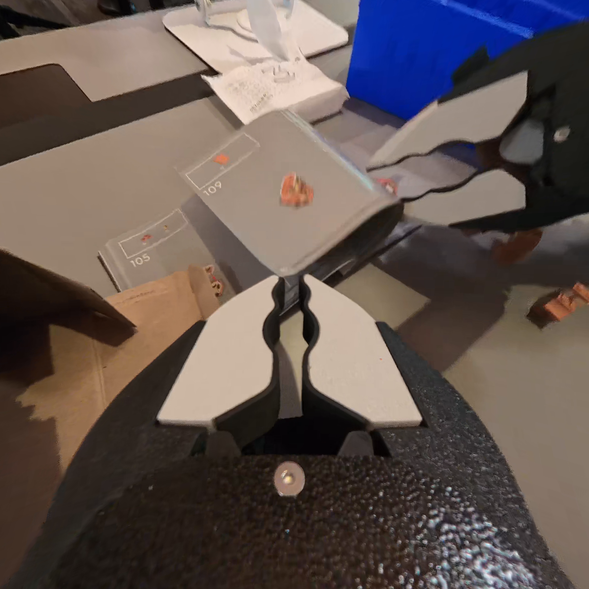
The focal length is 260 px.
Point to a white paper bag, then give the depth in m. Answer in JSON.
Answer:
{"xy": [278, 86], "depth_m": 0.282}

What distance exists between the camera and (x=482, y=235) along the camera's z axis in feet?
0.87

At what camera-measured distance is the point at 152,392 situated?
0.224 feet

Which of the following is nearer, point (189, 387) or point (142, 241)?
point (189, 387)

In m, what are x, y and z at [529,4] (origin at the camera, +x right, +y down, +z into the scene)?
(0.294, -0.364, 0.339)

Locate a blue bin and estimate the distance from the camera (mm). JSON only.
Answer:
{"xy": [420, 56], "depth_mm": 274}

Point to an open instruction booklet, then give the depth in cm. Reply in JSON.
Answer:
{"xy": [156, 248], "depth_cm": 21.0}

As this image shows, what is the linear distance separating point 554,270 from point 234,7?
531mm

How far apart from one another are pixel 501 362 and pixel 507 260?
0.331 ft

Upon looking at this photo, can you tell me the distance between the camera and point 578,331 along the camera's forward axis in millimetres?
230

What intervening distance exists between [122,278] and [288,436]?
16.7 cm

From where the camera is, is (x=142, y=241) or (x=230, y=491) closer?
(x=230, y=491)

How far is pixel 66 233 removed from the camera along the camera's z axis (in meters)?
0.21

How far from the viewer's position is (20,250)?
0.20 metres

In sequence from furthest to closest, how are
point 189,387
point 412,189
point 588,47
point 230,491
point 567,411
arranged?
1. point 412,189
2. point 567,411
3. point 588,47
4. point 189,387
5. point 230,491

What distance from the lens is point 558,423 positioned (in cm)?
19.4

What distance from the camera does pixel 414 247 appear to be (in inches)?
9.77

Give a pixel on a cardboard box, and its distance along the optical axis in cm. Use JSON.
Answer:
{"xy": [116, 326], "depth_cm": 18.1}

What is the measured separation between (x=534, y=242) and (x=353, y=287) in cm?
16.2

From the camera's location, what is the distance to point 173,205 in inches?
9.15

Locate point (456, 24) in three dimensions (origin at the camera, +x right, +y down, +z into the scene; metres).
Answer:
(0.147, -0.244, 0.243)
